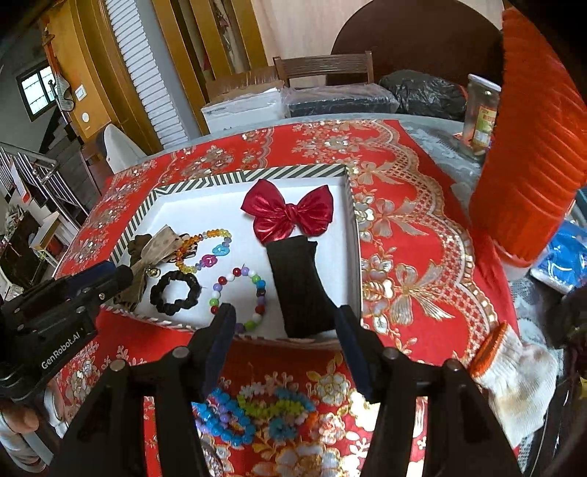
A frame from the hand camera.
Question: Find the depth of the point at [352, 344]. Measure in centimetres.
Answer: 8.7 cm

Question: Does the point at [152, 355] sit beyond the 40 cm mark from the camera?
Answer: No

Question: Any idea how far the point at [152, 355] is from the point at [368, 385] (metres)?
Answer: 0.230 m

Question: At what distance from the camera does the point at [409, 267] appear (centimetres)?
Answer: 20.8 cm

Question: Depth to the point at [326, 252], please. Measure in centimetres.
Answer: 23.8 cm

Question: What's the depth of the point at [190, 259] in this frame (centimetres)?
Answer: 27.1 cm

